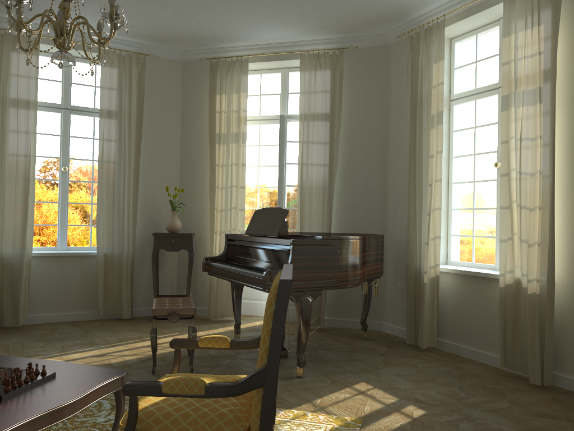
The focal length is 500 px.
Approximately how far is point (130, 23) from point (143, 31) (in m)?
0.26

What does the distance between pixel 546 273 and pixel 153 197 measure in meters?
4.79

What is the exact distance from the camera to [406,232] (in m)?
5.73

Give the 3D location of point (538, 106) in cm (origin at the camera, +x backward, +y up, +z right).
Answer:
(-414, 90, 210)

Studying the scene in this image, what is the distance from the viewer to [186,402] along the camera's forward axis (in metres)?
1.97

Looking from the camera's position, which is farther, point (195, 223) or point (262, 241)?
point (195, 223)

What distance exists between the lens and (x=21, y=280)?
569cm

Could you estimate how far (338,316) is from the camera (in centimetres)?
622

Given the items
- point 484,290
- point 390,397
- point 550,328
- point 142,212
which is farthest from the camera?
point 142,212

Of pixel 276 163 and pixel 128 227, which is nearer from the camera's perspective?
pixel 128 227

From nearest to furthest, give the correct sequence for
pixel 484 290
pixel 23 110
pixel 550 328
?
pixel 550 328 → pixel 484 290 → pixel 23 110

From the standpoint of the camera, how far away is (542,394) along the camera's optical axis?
3.87m

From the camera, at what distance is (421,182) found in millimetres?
5336

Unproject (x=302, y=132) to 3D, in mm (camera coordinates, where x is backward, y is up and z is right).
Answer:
(-6145, 1029, 197)

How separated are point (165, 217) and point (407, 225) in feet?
10.8

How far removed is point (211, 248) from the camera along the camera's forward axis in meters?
6.56

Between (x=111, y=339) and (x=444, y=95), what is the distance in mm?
4514

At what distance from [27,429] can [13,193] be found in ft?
14.7

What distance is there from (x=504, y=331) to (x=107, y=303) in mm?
4637

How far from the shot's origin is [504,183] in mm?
4382

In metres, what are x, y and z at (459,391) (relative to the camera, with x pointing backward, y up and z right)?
(-3.89, -1.38, 1.35)

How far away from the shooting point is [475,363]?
15.4 feet

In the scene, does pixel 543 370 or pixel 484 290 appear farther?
pixel 484 290
